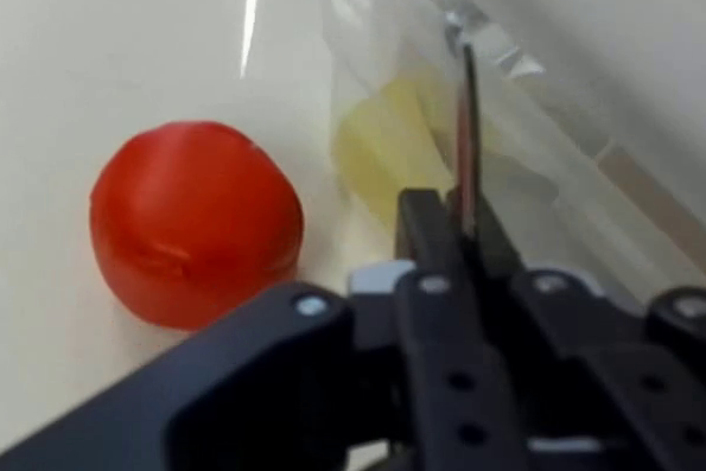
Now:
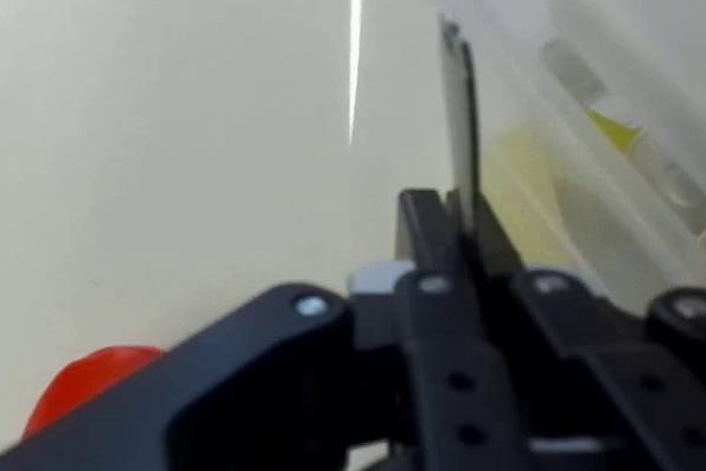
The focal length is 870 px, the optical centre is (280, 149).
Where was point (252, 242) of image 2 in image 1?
[275, 63]
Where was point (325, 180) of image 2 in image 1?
[341, 15]
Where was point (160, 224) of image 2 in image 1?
[188, 42]
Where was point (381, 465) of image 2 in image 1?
on the gripper
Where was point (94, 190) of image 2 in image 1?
[122, 6]
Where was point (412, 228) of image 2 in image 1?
on the gripper
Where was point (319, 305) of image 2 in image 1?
on the gripper
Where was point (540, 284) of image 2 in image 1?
on the gripper
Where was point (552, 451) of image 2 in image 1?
on the gripper
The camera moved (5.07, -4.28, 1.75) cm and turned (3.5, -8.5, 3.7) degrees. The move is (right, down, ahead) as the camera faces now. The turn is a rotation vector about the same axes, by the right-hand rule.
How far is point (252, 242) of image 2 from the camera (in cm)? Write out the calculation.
Match in image 1: (275, 63)
Lens distortion: small
Corrected for the turn = (275, 63) rotated by (-3.5, 8.5, -3.7) degrees = (401, 112)
Parallax in x = 401 − 252 = 149 px
Pixels from centre = 401 − 280 = 121 px
Depth = (focal length × move right − pixels from centre × move ahead) / parallax = (870 × 5.07 − 121 × 1.75) / 149 = (4410.9 − 211.75) / 149 = 4199.15 / 149 = 28.2 cm
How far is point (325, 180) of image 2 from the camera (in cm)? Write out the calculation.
Match in image 1: (341, 15)
Lens distortion: small
Corrected for the turn = (341, 15) rotated by (-3.5, 8.5, -3.7) degrees = (465, 59)
Parallax in x = 465 − 325 = 140 px
Pixels from centre = 465 − 280 = 185 px
Depth = (focal length × move right − pixels from centre × move ahead) / parallax = (870 × 5.07 − 185 × 1.75) / 140 = (4410.9 − 323.75) / 140 = 4087.15 / 140 = 29.2 cm
